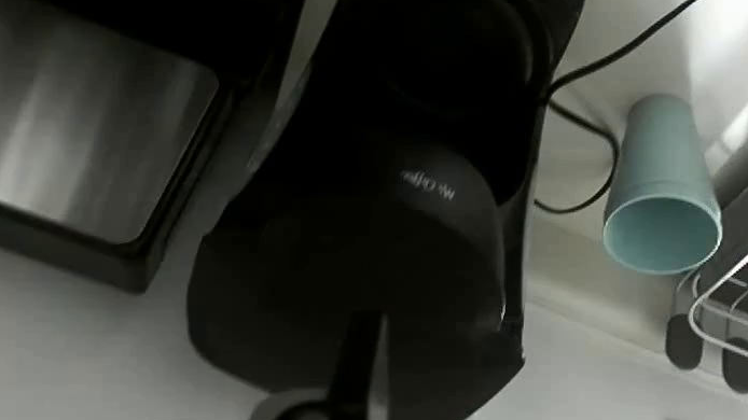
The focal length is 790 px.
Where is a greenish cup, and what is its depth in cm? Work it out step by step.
Pixel: (660, 235)
Endpoints: (617, 175), (714, 197)
Size in pixels = √((714 − 617)² + (197 − 175)²) = 99 px
True size ≈ 7.7 cm
Depth = focal length × true size ÷ size in pixels = 790 × 7.7 ÷ 99 = 61.4 cm
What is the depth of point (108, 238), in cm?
50.9
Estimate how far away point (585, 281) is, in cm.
77.1
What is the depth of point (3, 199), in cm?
49.2
